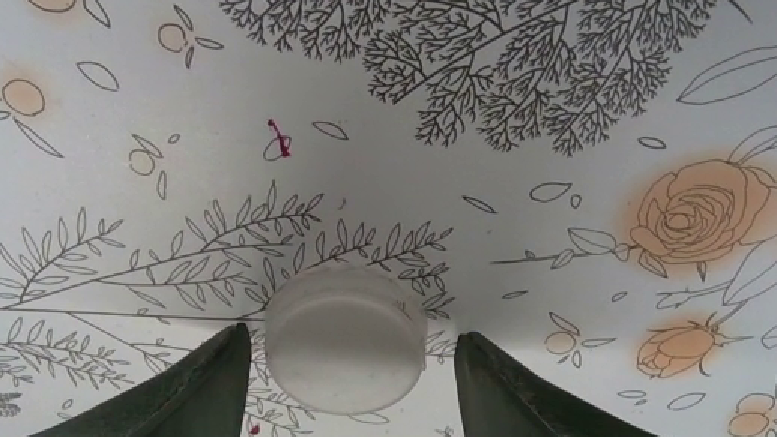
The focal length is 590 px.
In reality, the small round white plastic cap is 3.9cm wide.
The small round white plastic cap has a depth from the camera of 14.1cm.
